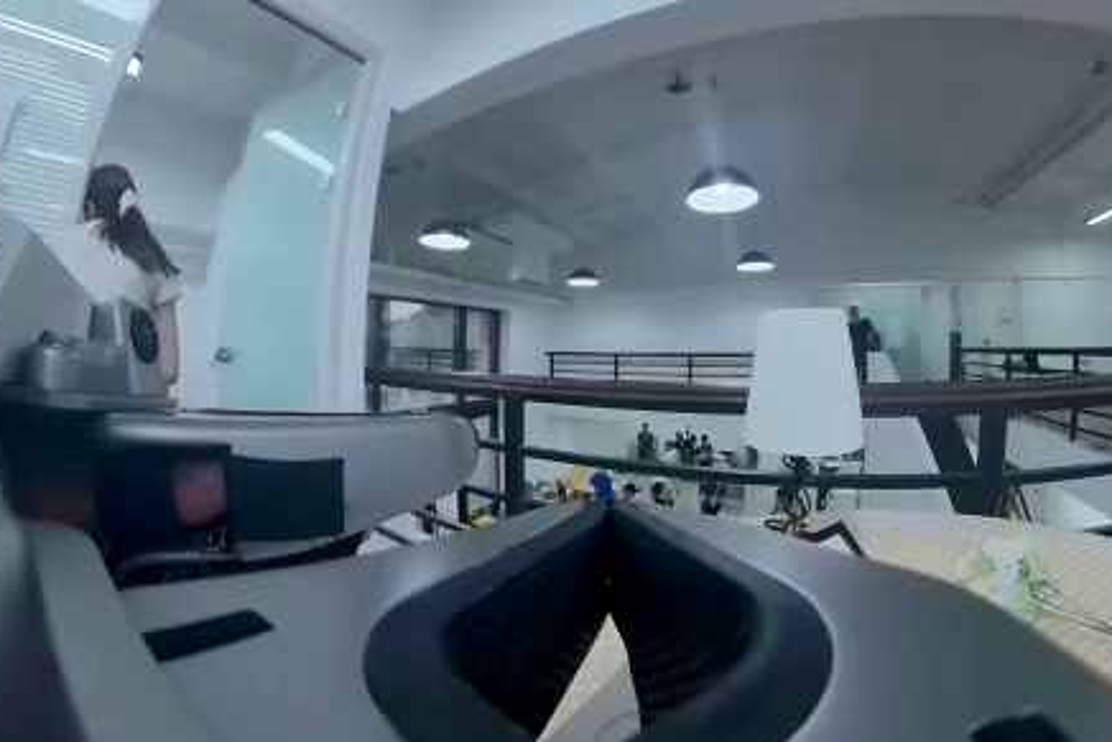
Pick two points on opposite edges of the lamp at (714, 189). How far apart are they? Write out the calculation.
Real size ≈ 44.2 cm
Edge pixels: (689, 189), (756, 189)
Apparent size = 756 - 689 = 67 px
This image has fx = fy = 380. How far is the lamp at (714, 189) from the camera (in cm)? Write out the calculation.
Distance = focal length * real size / apparent size = 380 * 44.2 / 67 = 250.7 cm
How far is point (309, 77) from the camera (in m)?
1.140
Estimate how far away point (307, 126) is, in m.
1.176
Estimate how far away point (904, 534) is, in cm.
50.2
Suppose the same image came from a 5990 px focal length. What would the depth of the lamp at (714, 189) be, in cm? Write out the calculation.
Distance = focal length * real size / apparent size = 5990 * 44.2 / 67 = 3951.6 cm
